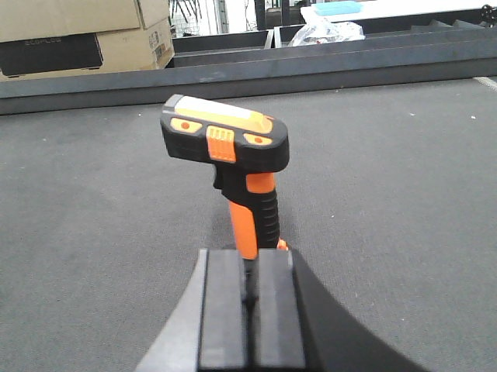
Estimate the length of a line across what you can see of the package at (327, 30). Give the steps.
True span ≈ 26.2 cm
Edge pixels: (296, 33), (361, 27)
Span in the image = sqrt((361 - 296)^2 + (33 - 27)^2) = 65 px
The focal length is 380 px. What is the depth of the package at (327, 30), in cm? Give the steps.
Distance = focal length * true span / span in the image = 380 * 26.2 / 65 = 153.2 cm
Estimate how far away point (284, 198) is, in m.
0.519
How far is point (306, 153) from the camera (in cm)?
62.3
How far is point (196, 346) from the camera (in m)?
0.078
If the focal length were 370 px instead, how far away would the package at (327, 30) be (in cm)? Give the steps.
Distance = focal length * true span / span in the image = 370 * 26.2 / 65 = 149.1 cm
